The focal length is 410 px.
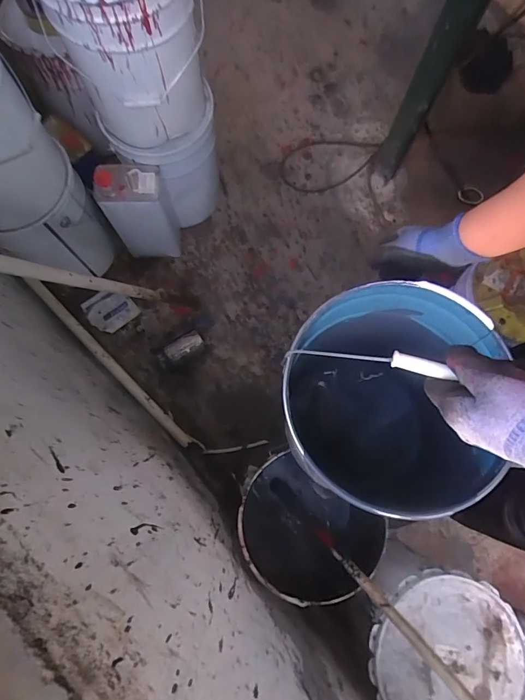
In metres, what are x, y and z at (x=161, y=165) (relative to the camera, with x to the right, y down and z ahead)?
(-0.258, -0.470, 1.033)

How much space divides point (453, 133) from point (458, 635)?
1534 mm

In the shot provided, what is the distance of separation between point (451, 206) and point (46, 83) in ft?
4.302

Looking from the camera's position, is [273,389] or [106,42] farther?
[273,389]

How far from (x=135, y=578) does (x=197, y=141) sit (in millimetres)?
981

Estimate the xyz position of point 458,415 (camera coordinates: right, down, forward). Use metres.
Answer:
(0.160, 0.054, 0.330)

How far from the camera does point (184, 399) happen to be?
1.203 meters

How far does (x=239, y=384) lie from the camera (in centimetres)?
121.9

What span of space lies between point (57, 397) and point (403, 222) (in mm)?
1212

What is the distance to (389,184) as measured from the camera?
4.488ft

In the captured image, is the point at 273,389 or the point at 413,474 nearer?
the point at 413,474

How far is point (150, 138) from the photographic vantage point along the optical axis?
966 millimetres

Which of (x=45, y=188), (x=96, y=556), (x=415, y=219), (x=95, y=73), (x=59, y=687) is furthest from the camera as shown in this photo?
(x=415, y=219)

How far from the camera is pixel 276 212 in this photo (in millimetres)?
1361

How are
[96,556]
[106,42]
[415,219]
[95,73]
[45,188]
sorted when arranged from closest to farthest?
1. [96,556]
2. [106,42]
3. [95,73]
4. [45,188]
5. [415,219]

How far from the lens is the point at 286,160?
138.4 centimetres

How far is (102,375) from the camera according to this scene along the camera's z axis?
1.108 meters

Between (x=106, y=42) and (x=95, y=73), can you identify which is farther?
(x=95, y=73)

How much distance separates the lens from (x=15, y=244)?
1005 millimetres

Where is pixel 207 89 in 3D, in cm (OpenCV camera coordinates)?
(-14.1, -66.1, 102.9)

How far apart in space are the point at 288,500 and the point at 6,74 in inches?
42.80

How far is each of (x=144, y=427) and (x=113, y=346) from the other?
12.11 inches

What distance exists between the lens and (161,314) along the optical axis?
1267mm
